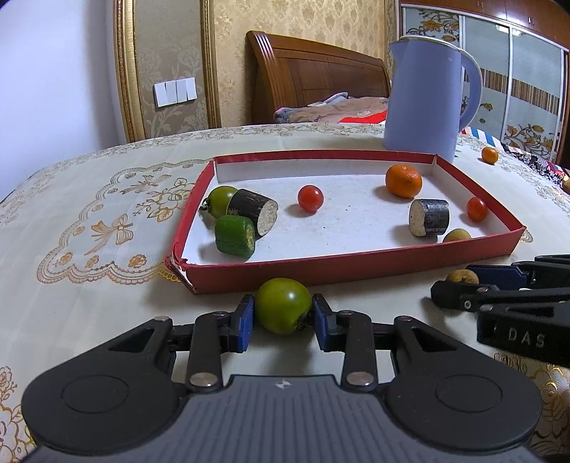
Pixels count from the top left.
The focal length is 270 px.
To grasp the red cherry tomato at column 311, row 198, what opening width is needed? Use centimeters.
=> About 2.7 centimeters
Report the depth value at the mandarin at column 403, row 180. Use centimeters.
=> About 27.6 centimeters
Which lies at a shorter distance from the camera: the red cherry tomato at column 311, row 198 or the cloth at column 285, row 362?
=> The cloth
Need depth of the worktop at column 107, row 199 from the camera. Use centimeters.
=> About 31.5 centimeters
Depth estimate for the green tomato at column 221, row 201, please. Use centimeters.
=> About 23.6 centimeters
